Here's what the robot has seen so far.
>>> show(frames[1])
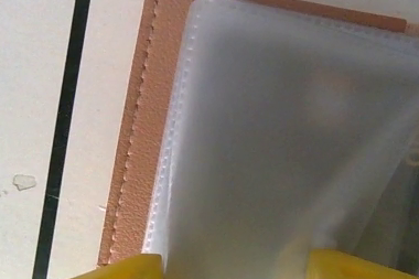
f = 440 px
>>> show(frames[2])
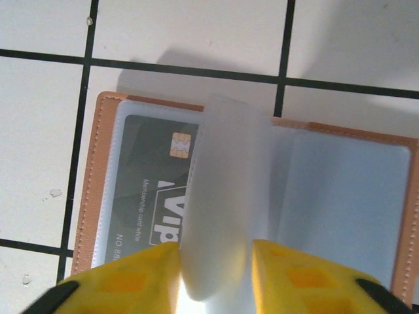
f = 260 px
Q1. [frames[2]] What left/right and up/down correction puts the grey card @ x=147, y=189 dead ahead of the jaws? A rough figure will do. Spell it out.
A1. three centimetres left, then one centimetre up

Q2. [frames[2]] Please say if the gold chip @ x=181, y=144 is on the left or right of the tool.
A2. left

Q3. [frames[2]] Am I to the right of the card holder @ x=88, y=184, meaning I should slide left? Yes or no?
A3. yes

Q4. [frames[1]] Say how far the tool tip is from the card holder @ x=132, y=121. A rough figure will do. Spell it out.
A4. four centimetres

